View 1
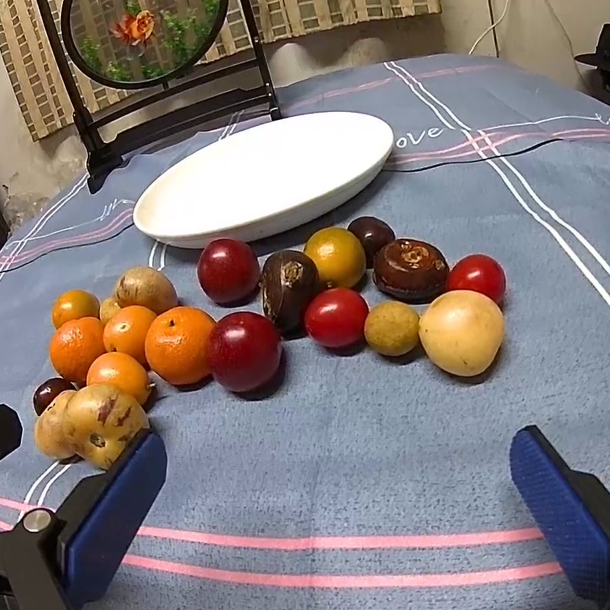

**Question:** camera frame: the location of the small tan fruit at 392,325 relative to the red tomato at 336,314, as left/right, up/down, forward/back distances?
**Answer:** 1.0 in right, 0.2 in down and 0.5 in back.

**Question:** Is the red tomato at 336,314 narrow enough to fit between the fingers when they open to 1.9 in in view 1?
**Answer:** Yes.

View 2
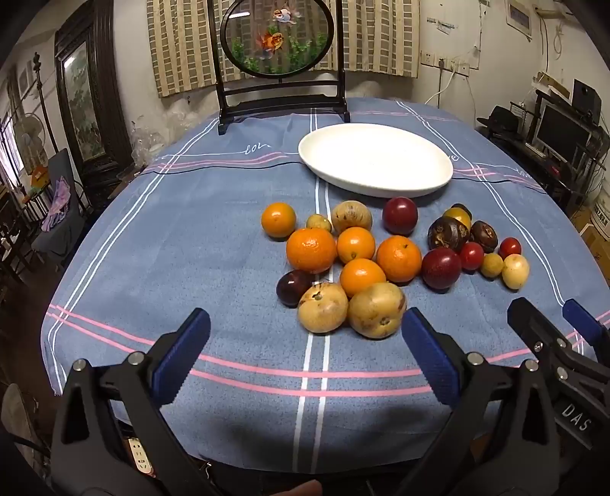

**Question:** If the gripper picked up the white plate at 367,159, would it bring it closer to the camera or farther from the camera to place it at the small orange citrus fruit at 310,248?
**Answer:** Closer.

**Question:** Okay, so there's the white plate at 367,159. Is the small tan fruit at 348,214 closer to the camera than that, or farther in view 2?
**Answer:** Closer.

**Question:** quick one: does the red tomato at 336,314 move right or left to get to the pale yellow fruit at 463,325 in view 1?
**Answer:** Right.

